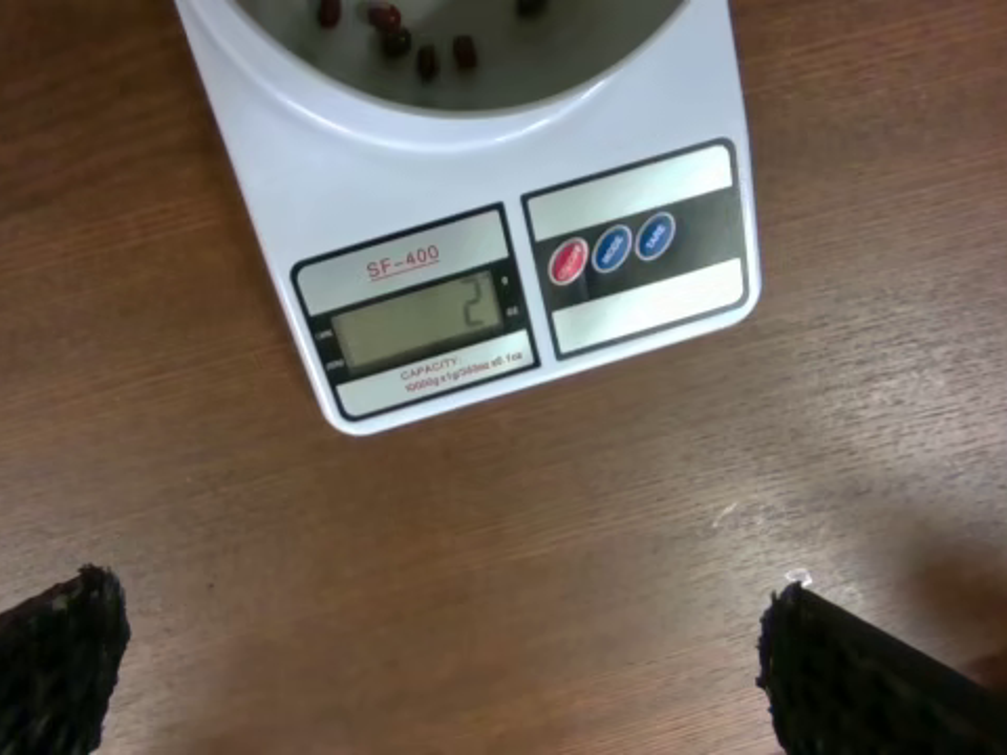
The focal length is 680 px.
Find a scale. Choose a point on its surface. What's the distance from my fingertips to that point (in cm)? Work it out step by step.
Where the fingertips would meet: pixel (450, 620), depth: about 9.5 cm
Scale: pixel (504, 208), depth: about 20.8 cm
Forward = object depth - fingertip depth = 20.8 - 9.5 = 11.3 cm
Right of the fingertips: about 1.5 cm
Down from the fingertips: about -8.6 cm
Straight-line distance = sqrt(forward^2 + right^2 + down^2) = sqrt(11.3^2 + 1.5^2 + (-8.6)^2) = 14.3 cm
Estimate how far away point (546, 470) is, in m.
0.255
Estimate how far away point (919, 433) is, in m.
0.266
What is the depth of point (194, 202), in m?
0.221
